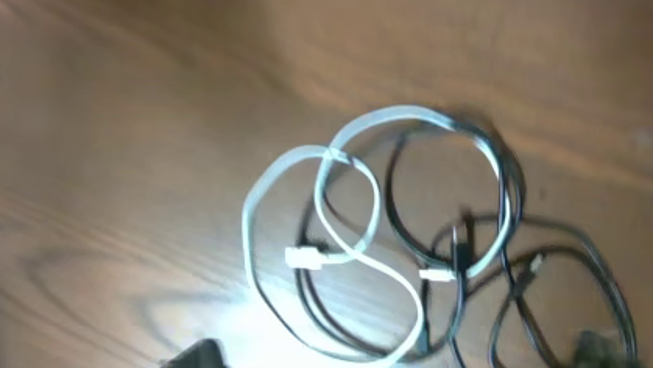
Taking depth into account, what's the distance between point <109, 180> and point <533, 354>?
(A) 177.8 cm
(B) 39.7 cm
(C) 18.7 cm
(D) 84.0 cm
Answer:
(B)
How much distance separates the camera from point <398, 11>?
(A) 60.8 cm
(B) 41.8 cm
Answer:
(B)
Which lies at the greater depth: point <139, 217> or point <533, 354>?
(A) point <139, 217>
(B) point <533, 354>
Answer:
(A)
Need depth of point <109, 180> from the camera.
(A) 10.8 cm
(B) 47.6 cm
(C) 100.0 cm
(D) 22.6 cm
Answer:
(B)
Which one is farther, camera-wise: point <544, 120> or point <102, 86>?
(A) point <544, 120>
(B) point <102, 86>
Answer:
(B)
